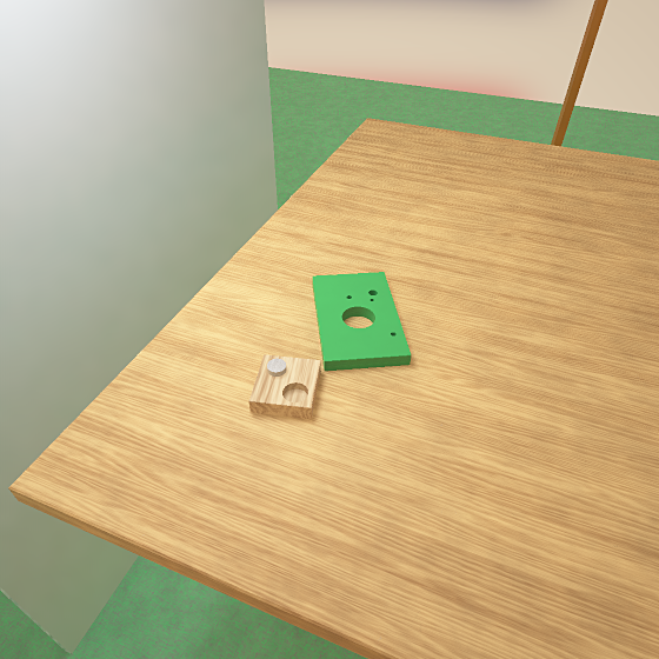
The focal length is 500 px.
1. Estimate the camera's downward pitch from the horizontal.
Roughly 42°
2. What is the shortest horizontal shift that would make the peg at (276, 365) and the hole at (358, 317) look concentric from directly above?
Roughly 5.9 inches
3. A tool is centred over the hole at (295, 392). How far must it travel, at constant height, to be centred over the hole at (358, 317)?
Roughly 6.5 inches
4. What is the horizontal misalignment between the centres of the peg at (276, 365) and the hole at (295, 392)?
Roughly 1.8 inches
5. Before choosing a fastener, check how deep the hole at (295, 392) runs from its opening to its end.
Roughly 0.5 inches
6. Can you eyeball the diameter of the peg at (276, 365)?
Roughly 0.9 inches
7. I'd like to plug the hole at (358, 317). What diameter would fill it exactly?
Roughly 1.9 inches
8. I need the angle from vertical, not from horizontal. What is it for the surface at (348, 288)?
Roughly 90°
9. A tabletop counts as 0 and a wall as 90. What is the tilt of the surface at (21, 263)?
Roughly 90°
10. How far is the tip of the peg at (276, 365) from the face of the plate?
Roughly 0.3 inches
